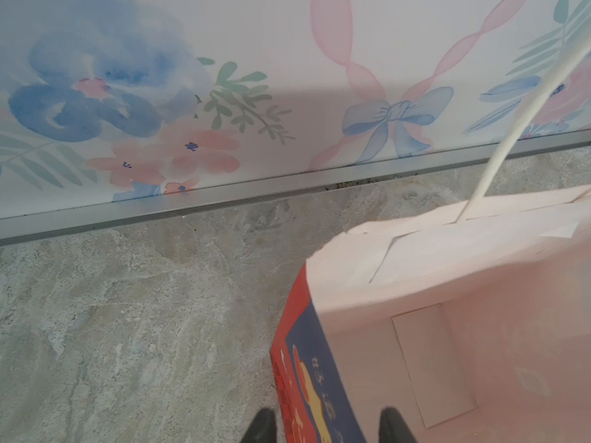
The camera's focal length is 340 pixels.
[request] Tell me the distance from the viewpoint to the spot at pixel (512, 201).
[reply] 13.5 cm.
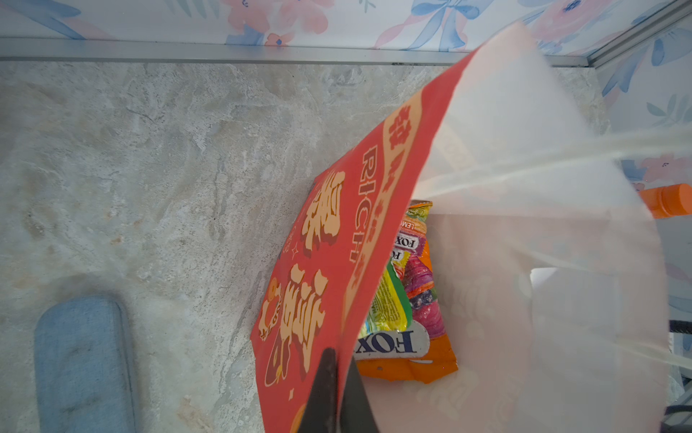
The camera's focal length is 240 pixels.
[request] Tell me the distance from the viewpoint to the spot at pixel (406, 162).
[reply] 8.1 cm.
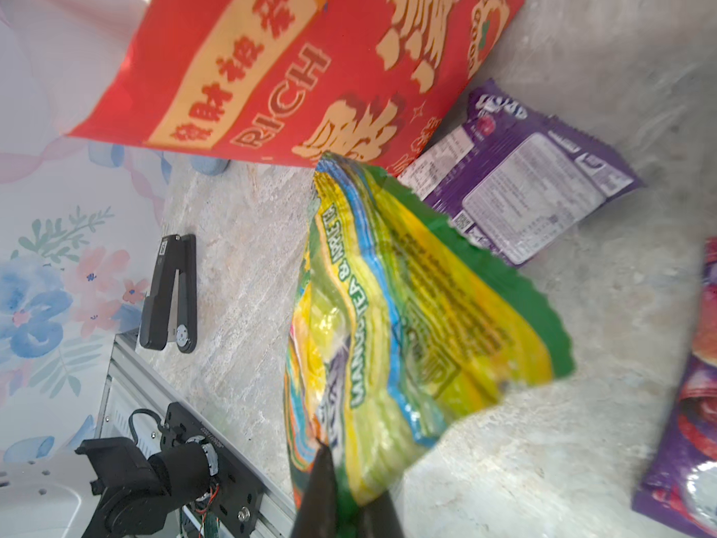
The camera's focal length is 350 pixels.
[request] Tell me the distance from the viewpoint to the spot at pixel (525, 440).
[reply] 25.3 cm.
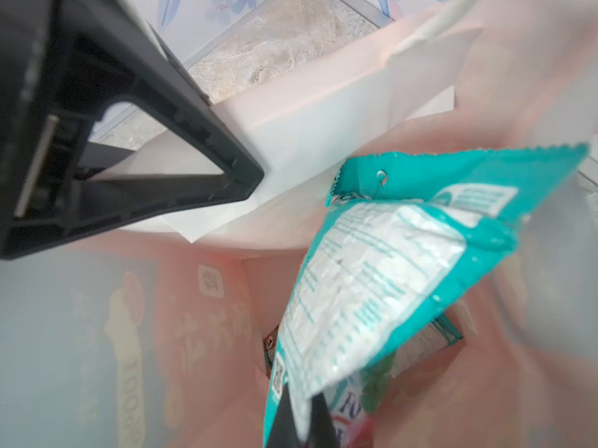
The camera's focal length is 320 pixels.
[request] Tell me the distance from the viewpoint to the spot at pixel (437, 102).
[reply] 11.8 cm.
